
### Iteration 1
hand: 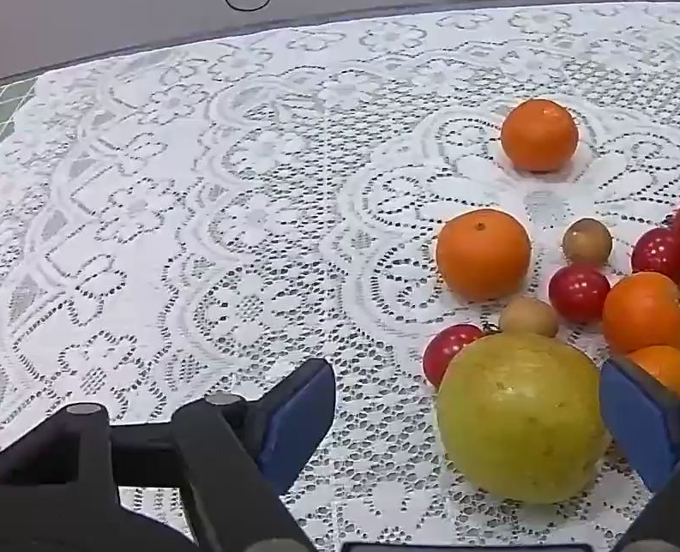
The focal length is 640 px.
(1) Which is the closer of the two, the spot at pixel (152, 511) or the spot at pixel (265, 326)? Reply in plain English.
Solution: The spot at pixel (152, 511) is in front.
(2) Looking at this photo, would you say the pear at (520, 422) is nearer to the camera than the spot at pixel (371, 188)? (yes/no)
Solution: yes
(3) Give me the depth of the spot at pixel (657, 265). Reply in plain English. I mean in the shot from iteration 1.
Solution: Estimated at 0.291 meters.

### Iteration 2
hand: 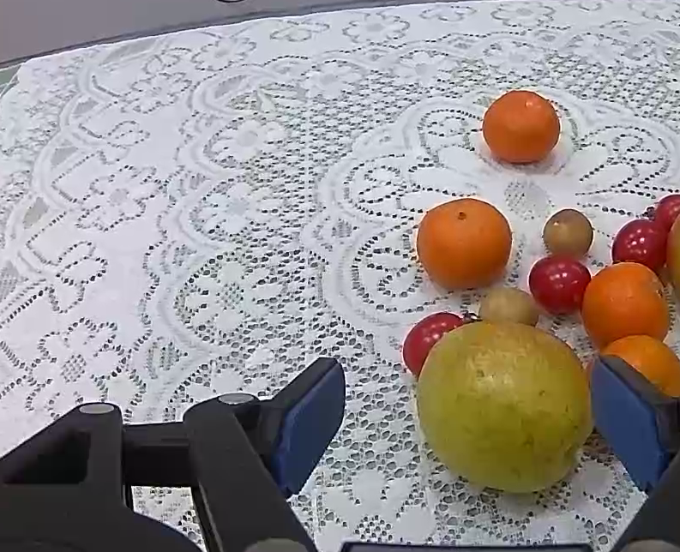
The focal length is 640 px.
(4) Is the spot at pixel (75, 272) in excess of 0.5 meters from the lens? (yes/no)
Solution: no
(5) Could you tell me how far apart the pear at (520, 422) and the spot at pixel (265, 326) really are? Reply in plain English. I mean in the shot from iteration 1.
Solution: About 0.163 meters.
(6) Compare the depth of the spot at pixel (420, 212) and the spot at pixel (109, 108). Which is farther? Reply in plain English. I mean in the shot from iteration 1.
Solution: Probably the spot at pixel (109, 108).
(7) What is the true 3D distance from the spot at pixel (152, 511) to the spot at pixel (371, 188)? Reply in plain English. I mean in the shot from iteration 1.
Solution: The distance is about 0.237 meters.
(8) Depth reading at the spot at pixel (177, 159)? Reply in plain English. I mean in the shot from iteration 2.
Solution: I'd say 0.443 meters.
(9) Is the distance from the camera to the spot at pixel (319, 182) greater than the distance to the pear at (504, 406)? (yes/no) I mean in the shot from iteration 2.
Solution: yes
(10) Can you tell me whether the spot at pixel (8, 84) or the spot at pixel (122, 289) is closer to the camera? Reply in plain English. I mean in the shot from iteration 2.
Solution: The spot at pixel (122, 289) is nearer the lens.
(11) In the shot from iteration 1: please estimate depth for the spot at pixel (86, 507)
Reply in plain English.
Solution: Its depth is about 0.072 meters.
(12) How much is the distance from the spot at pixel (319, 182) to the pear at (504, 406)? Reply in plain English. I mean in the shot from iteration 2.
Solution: They're about 0.228 meters apart.
